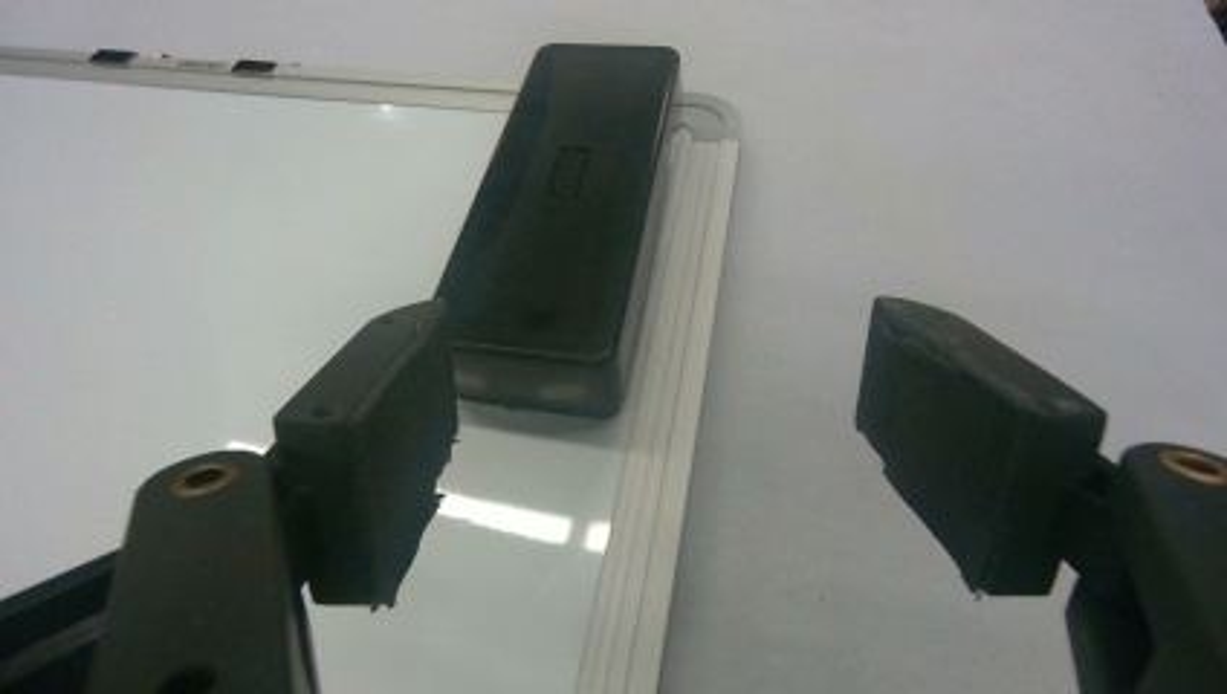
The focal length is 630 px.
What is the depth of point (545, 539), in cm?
15.7
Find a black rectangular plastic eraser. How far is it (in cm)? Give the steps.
Position in the image: (565, 218)
Edge pixels: (472, 205), (642, 237)
Size in the image = sqrt((642 - 472)^2 + (237 - 205)^2) = 173 px
Real size ≈ 5.0 cm
Distance = focal length * real size / size in the image = 630 * 5.0 / 173 = 18.2 cm
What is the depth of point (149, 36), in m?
0.309
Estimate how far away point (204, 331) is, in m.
0.199
